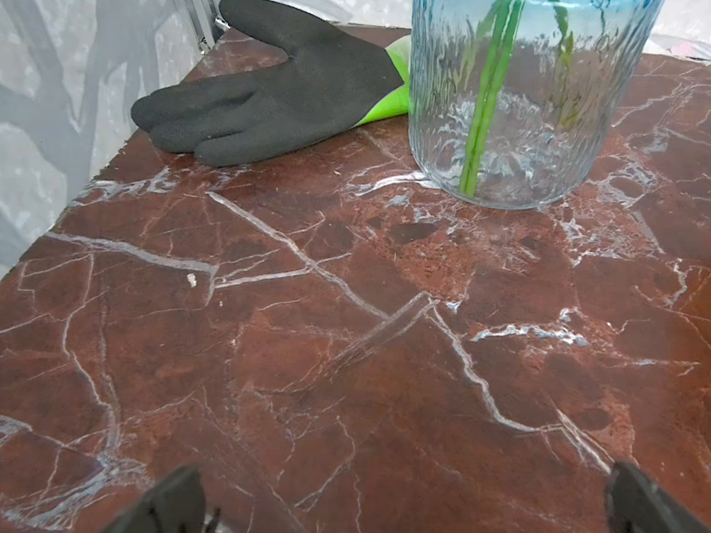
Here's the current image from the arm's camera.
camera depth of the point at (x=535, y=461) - 15.8 cm.
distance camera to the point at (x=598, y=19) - 16.1 cm.
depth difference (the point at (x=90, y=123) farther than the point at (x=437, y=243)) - 12.0 cm.
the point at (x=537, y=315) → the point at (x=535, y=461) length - 6.6 cm.
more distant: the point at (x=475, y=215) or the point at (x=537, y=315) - The point at (x=475, y=215).
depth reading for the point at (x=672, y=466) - 15.1 cm.
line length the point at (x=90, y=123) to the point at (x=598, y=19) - 36.5 cm.
